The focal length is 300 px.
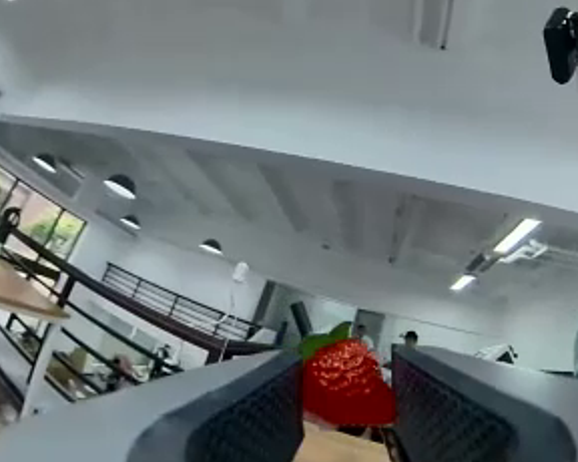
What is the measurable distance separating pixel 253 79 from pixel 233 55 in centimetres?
49.2

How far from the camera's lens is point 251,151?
2023 mm

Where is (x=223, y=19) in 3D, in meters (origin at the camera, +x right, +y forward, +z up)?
(-0.766, 2.791, 2.217)

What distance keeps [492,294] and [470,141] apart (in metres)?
6.136

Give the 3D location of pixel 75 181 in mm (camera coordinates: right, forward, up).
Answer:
(-5005, 6468, 1024)

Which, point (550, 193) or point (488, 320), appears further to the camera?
point (488, 320)

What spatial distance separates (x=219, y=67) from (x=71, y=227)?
690.5 centimetres

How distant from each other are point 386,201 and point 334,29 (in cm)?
302.0

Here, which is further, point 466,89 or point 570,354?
point 570,354

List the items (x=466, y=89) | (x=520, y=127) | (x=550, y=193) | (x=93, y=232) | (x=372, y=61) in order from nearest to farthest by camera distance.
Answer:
(x=550, y=193) < (x=520, y=127) < (x=466, y=89) < (x=372, y=61) < (x=93, y=232)

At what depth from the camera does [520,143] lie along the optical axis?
1.506 meters

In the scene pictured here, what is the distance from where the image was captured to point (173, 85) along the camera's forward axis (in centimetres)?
255.6

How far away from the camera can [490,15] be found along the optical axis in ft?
5.208

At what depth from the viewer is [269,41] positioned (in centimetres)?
250.9

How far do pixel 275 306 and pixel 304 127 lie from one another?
655.2 centimetres

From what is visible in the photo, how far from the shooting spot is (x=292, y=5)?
7.733ft

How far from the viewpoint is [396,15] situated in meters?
2.027

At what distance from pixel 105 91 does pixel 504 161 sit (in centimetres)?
368.7

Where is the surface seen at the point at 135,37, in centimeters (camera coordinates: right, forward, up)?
(-204.6, 329.9, 238.8)

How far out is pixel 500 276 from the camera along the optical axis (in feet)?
16.851

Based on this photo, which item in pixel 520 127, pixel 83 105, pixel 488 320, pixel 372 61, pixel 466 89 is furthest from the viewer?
pixel 488 320

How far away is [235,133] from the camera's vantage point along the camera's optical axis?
2072mm

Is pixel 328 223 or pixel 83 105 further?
pixel 328 223
